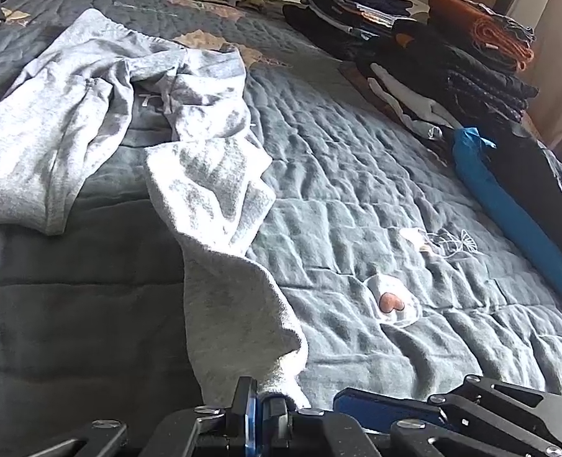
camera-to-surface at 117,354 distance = 10.6 inches
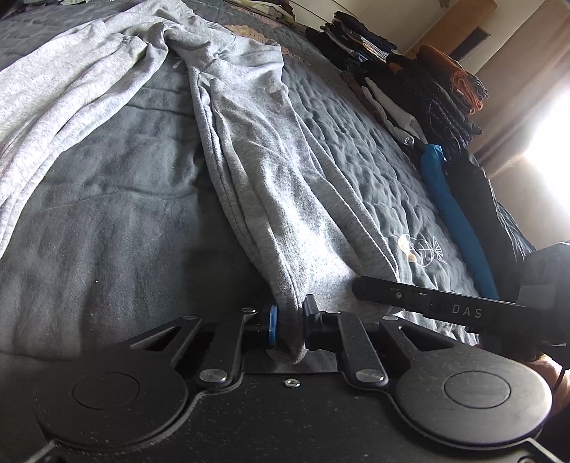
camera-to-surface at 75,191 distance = 4.9 inches
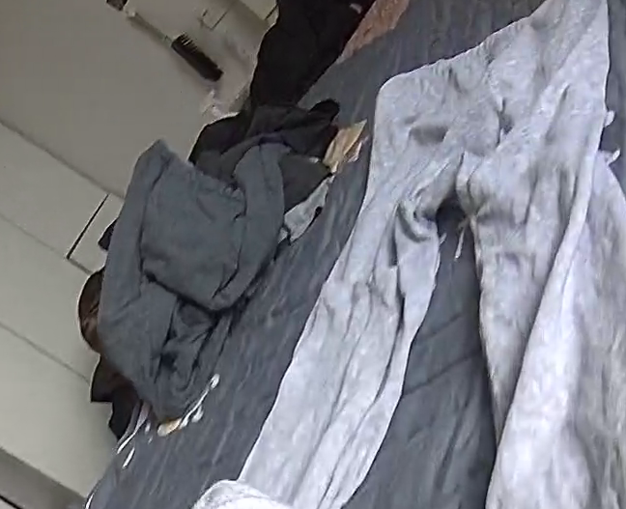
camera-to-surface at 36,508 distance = 92.1 inches
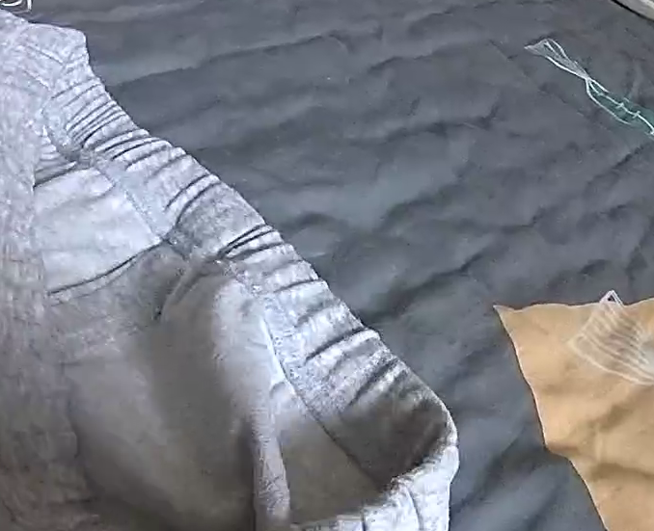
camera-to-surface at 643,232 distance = 14.3 inches
